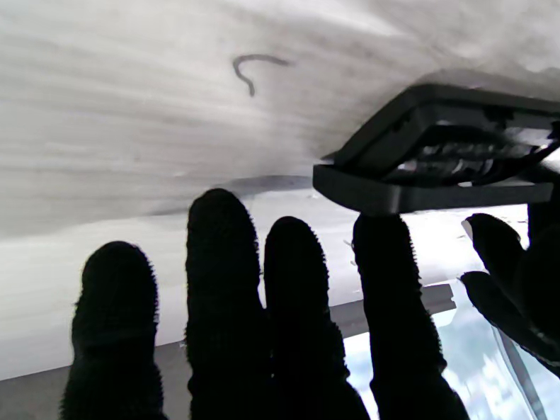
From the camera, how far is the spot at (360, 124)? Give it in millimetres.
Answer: 91 mm
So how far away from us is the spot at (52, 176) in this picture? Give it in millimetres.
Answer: 85 mm
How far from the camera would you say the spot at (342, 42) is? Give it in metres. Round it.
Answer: 0.07 m
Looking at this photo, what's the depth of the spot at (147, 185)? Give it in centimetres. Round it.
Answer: 10 cm
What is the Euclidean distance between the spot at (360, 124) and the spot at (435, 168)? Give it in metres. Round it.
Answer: 0.02 m
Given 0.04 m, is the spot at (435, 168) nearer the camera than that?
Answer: no
